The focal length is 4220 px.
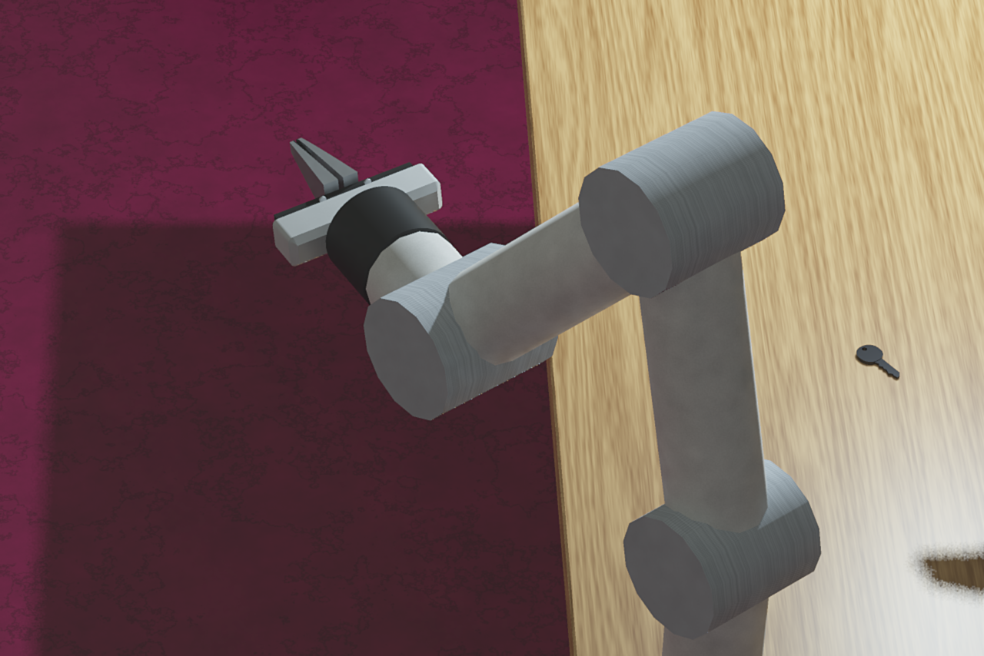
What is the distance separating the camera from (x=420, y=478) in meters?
4.080

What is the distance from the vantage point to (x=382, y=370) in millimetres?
2723

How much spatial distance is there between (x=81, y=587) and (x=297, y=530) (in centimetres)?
21.6

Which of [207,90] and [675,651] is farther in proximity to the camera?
[207,90]

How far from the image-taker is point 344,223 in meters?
2.774

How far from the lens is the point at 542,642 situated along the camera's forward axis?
3.910m

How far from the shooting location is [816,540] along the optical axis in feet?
8.725

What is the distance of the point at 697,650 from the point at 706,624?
5.8cm

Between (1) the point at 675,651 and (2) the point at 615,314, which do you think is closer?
(1) the point at 675,651

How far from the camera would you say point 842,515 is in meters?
2.981

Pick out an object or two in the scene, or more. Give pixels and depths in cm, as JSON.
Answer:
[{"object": "key", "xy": [875, 358], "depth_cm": 311.1}]

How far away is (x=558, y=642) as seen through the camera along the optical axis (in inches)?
153.96

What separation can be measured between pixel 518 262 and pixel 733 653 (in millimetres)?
290

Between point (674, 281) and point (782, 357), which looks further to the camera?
point (782, 357)

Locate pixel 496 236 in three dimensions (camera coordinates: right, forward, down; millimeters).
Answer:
(4, 4374, -94)

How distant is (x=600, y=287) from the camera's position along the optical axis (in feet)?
8.477

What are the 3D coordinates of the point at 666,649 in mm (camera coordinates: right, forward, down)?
(112, 2713, 207)

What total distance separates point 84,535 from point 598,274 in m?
1.514
